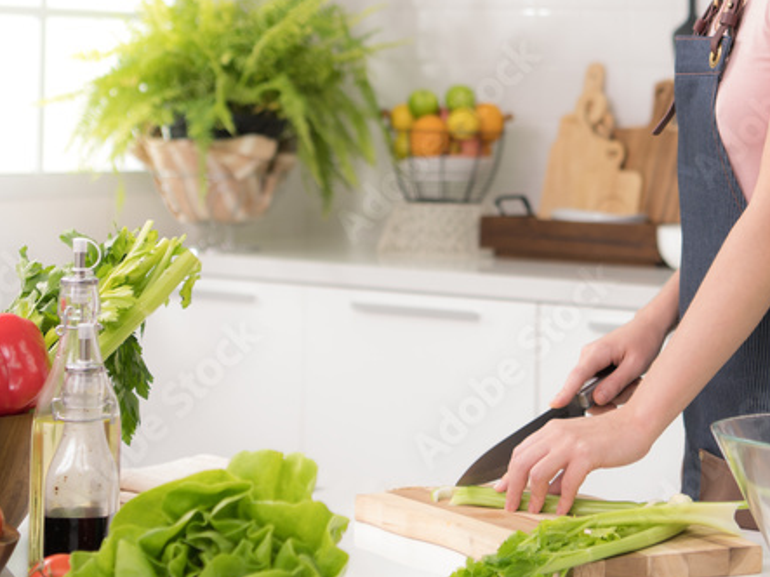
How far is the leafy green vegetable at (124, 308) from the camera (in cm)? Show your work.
Endpoints: (198, 256), (121, 437)
True span ≈ 17.1 cm
Span in the image = √((198 - 121)² + (437 - 256)²) = 197 px
Focal length ≈ 1630 px
Depth = focal length × true span / span in the image = 1630 × 17.1 / 197 = 141.5 cm
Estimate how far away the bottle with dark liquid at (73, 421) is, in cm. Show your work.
Endpoints: (78, 237), (69, 553)
True span ≈ 22.7 cm
Span in the image = √((78 - 69)² + (553 - 237)²) = 316 px
Depth = focal length × true span / span in the image = 1630 × 22.7 / 316 = 117.1 cm
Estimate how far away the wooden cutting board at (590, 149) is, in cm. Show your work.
Endpoints: (591, 64), (591, 218)
True span ≈ 34.5 cm
Span in the image = 218 - 64 = 154 px
Depth = focal length × true span / span in the image = 1630 × 34.5 / 154 = 365.2 cm
